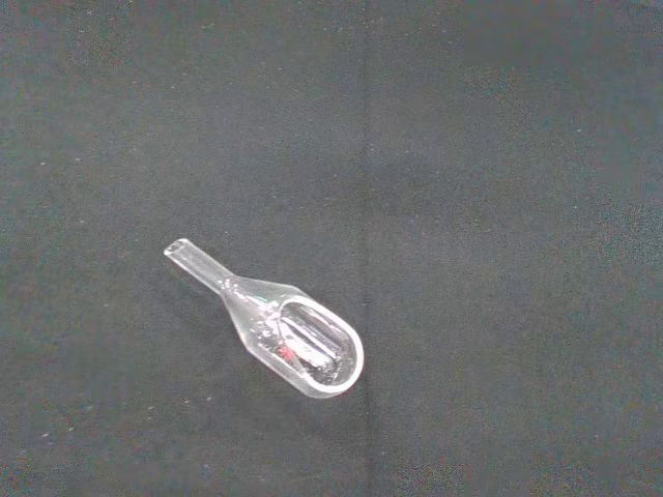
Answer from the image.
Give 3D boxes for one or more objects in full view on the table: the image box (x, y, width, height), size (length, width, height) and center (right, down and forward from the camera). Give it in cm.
- clear glass scoop: [164, 239, 200, 159], [10.4, 3.1, 2.6], [-3.4, 3.1, 28.8] cm

